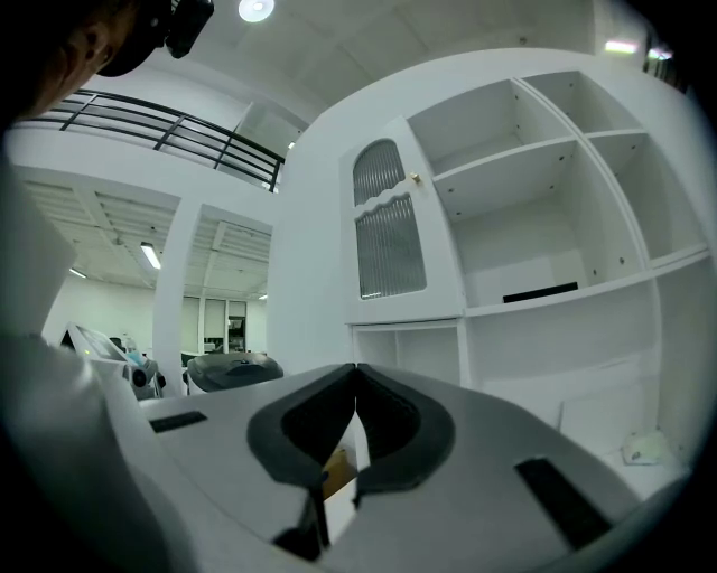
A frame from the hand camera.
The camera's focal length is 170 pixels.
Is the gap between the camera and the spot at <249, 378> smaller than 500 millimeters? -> No.
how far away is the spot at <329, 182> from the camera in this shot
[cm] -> The spot at <329, 182> sits 109.0 centimeters from the camera.
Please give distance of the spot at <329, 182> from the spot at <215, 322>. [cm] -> The real-world distance between the spot at <329, 182> and the spot at <215, 322> is approximately 612.7 centimeters.
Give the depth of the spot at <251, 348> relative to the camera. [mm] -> Relative to the camera, the spot at <251, 348> sits at a depth of 4996 millimeters.
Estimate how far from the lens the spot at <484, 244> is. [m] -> Measured from the camera, the spot at <484, 244> is 0.463 meters away.
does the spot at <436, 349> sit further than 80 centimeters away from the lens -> No.
